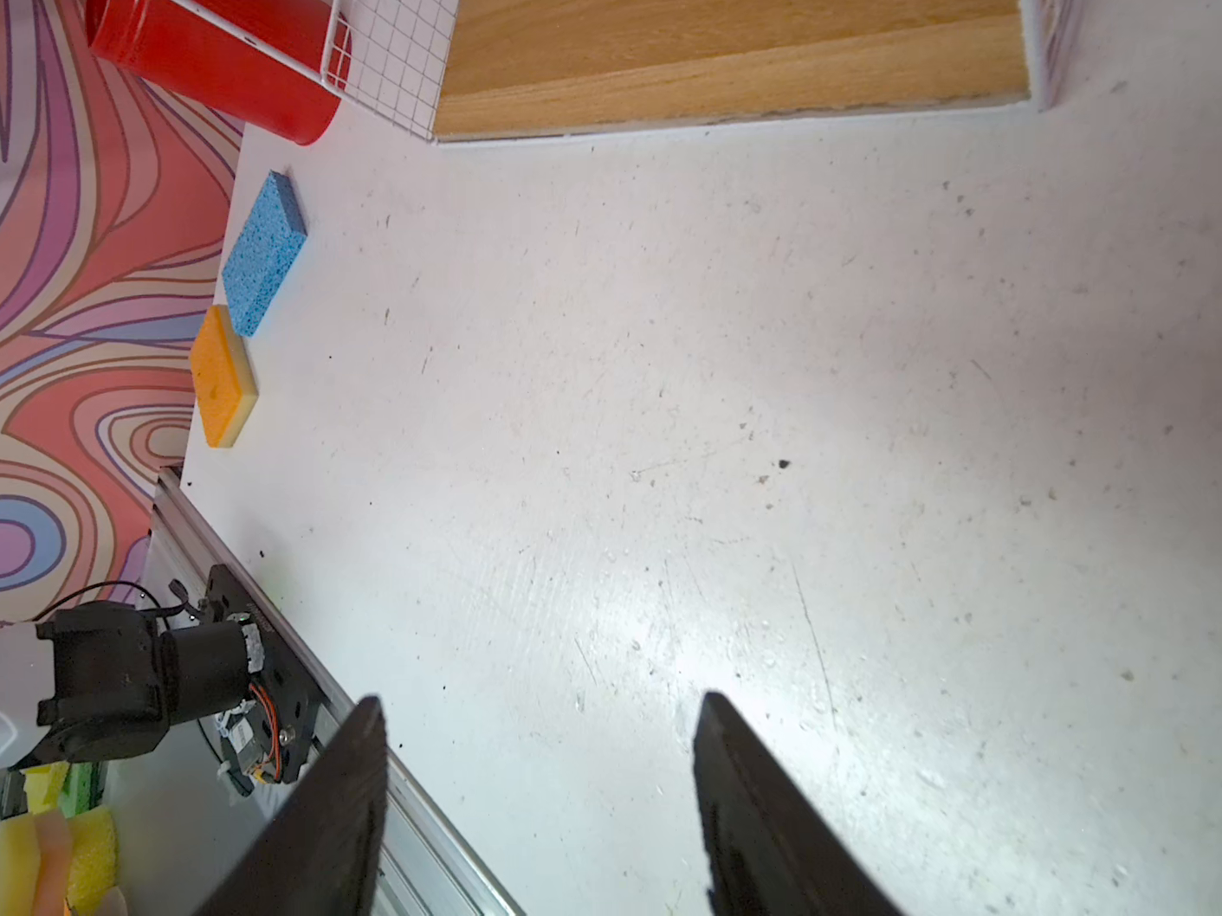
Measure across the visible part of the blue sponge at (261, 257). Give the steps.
Actual span ~ 12.6 cm
Edge pixels: (231, 317), (294, 192)
Apparent span = sqrt((294 - 231)**2 + (317 - 192)**2) = 140 px
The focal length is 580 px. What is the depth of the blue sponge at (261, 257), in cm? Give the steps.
Depth = focal length * actual span / apparent span = 580 * 12.6 / 140 = 52.2 cm
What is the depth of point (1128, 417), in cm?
15.6
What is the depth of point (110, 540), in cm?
66.3
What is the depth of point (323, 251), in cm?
46.4
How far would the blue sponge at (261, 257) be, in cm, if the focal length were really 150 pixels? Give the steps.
Depth = focal length * actual span / apparent span = 150 * 12.6 / 140 = 13.5 cm
